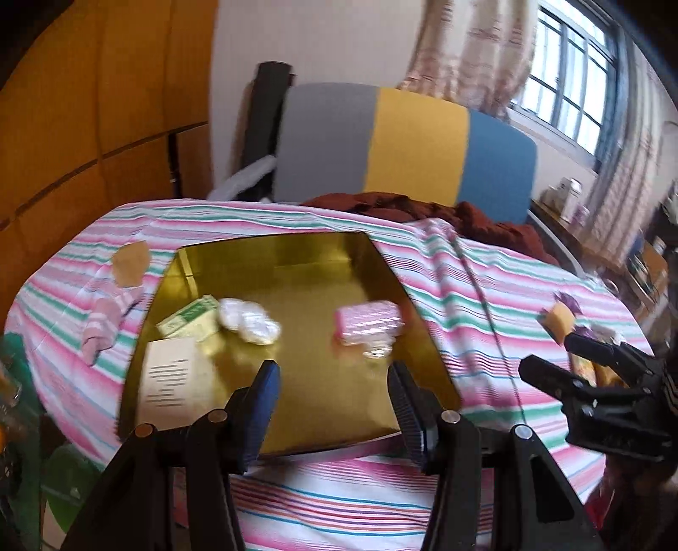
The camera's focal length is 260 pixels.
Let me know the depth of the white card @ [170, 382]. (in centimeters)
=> Its depth is about 16.2 centimeters.
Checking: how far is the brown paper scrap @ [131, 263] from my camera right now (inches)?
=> That's 12.2 inches.
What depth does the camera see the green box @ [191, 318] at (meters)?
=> Depth: 0.242 meters.
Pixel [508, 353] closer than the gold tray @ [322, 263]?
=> yes
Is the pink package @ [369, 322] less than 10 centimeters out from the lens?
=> no
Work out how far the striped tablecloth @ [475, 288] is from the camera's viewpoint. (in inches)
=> Around 14.6 inches.
